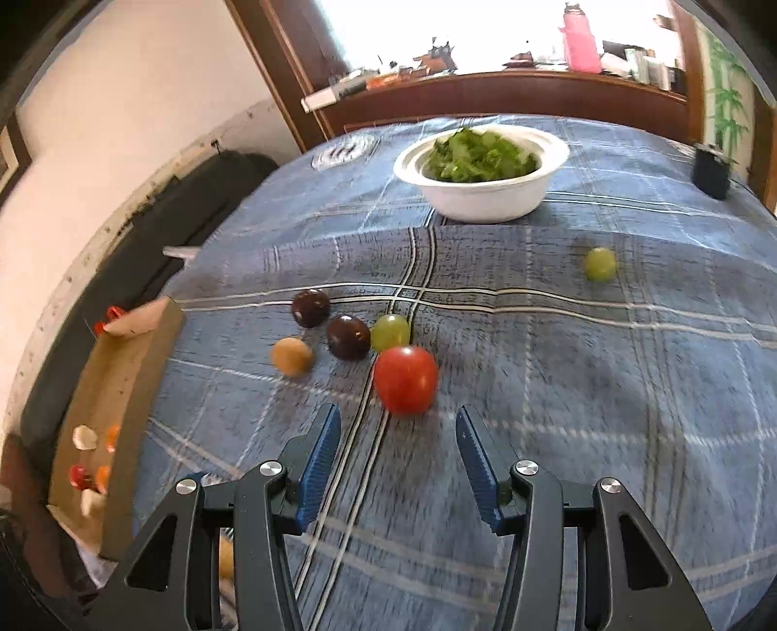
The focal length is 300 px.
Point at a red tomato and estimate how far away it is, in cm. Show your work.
Pixel: (406, 379)
Endpoints: (405, 345), (405, 416)
Span in the image = 416 − 345 = 71 px
Real span ≈ 3.5 cm
Depth = focal length × real span ÷ span in the image = 300 × 3.5 ÷ 71 = 14.8 cm
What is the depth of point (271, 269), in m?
0.28
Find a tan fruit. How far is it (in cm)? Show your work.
Pixel: (292, 357)
Endpoints: (276, 341), (308, 372)
Span in the image = √((308 − 276)² + (372 − 341)²) = 45 px
Real span ≈ 2.9 cm
Depth = focal length × real span ÷ span in the image = 300 × 2.9 ÷ 45 = 19.3 cm
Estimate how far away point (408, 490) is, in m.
0.13
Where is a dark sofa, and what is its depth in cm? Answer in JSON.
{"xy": [146, 243], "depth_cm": 82.6}
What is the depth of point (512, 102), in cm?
48.3
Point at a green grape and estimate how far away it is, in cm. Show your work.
Pixel: (390, 332)
Endpoints: (370, 336), (409, 326)
Span in the image = √((409 − 370)² + (336 − 326)²) = 40 px
Real span ≈ 2.3 cm
Depth = focal length × real span ÷ span in the image = 300 × 2.3 ÷ 40 = 17.2 cm
